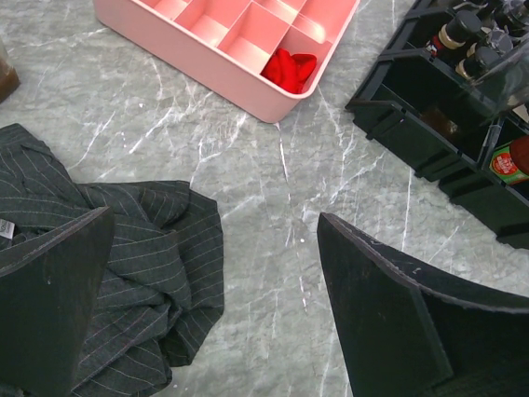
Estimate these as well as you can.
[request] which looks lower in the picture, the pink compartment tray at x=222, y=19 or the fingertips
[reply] the fingertips
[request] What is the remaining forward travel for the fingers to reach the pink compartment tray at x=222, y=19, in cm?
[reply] 41.5
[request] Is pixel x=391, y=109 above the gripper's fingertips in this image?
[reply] yes
